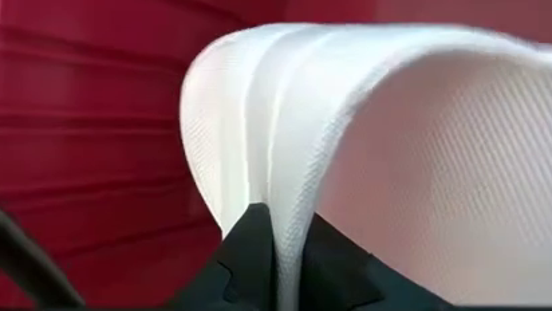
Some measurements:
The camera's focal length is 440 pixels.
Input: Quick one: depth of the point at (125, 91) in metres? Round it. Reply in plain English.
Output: From where the picture was taken, the point at (125, 91) is about 0.21 metres away.
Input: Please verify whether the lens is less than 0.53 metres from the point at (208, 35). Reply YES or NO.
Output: YES.
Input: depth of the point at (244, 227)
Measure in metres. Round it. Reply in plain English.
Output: Relative to the camera, the point at (244, 227) sits at a depth of 0.09 metres.
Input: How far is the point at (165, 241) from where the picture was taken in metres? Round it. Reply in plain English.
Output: The estimated depth of the point at (165, 241) from the camera is 0.26 metres.
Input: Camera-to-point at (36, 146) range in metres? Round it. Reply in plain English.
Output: From where the picture was taken, the point at (36, 146) is about 0.18 metres away.
